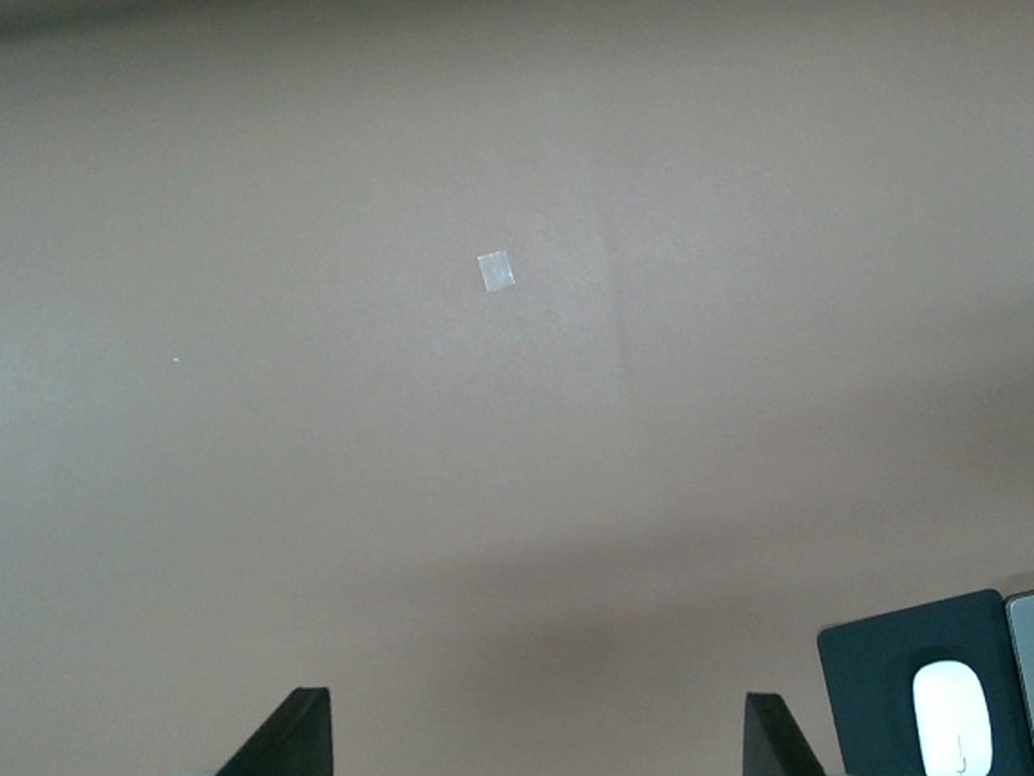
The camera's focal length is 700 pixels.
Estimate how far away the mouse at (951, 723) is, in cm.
58.8
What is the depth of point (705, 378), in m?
0.586
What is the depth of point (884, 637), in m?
0.600
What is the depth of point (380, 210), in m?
0.574
